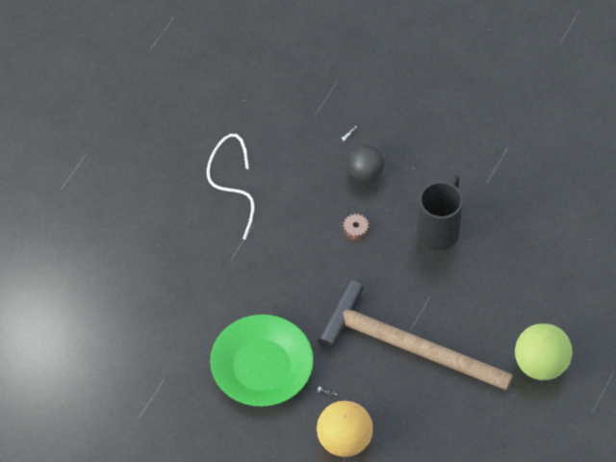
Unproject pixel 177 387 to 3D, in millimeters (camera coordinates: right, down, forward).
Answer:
(-194, 232, 3144)

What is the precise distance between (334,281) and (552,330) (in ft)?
1.151

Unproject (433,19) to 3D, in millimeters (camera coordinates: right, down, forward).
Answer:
(207, -348, 3486)

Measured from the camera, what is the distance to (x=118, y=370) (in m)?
3.159

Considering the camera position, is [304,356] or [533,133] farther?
[533,133]

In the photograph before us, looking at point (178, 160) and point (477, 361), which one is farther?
point (178, 160)

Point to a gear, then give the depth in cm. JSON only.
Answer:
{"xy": [351, 228], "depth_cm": 326.5}

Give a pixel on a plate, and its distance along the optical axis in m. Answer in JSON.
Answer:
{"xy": [261, 360], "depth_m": 3.161}

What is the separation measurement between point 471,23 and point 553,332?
62.6cm

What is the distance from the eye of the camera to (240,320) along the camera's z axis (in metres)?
3.177

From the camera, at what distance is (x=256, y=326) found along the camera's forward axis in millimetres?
3179

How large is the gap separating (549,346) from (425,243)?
0.922ft

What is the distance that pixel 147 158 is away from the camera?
3352 millimetres

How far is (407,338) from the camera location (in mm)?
3154

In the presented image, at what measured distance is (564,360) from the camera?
121.92 inches

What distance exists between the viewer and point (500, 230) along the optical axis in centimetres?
327.8

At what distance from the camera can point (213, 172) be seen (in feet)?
10.947

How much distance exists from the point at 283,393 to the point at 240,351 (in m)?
0.100
